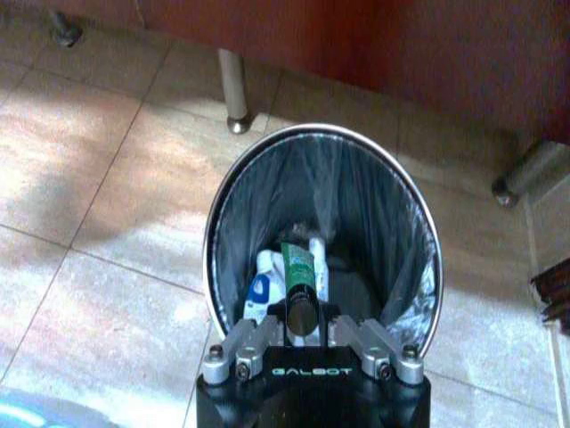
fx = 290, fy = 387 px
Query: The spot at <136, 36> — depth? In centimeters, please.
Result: 78.8 cm
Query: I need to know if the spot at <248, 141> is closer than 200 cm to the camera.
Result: yes
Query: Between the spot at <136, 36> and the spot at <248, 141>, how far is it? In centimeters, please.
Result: 41.9 cm
